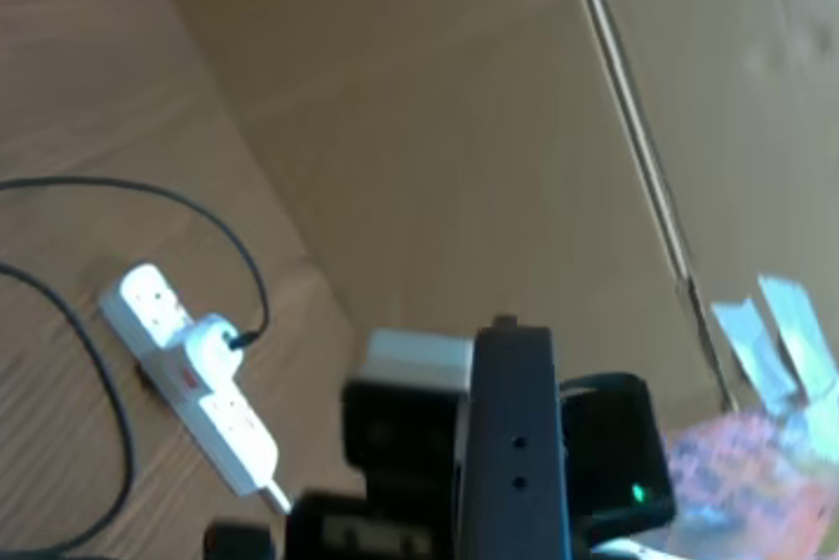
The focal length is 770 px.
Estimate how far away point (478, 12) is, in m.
0.847
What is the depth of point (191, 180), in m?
0.761
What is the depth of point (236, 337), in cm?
61.7
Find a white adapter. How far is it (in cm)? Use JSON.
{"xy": [179, 347], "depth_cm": 57.8}
